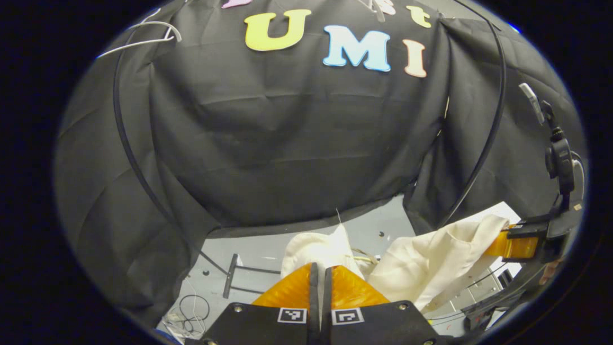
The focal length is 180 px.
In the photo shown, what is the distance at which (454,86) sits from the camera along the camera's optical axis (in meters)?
0.557

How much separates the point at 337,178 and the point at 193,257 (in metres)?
1.065

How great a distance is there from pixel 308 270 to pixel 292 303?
1.70 inches

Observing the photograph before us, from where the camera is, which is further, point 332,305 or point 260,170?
point 260,170

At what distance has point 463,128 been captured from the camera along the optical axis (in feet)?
2.137

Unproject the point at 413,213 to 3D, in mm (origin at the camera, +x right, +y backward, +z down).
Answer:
(762, -1095, 331)

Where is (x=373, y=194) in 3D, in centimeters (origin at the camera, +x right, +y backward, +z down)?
(42.7, -108.7, 16.0)

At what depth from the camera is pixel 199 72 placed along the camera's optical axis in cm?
59.3

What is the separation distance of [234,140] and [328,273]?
784 mm

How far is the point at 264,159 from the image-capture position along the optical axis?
83.6 centimetres

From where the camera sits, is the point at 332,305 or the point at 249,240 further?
the point at 249,240

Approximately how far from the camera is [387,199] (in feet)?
3.839

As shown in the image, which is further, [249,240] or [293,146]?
[249,240]

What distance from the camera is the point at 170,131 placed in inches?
26.77

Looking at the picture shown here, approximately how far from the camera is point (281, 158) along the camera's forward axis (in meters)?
0.852

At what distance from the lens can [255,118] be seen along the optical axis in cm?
75.0

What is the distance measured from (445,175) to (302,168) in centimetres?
89.9

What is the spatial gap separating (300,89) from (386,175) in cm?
75.4

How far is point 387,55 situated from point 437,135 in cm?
63.6

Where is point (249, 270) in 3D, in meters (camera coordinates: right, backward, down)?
(-0.333, -0.840, 0.628)

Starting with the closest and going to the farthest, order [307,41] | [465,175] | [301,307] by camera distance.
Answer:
[301,307]
[307,41]
[465,175]

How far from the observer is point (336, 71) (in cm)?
68.8

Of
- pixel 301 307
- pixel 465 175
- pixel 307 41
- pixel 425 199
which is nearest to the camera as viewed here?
pixel 301 307
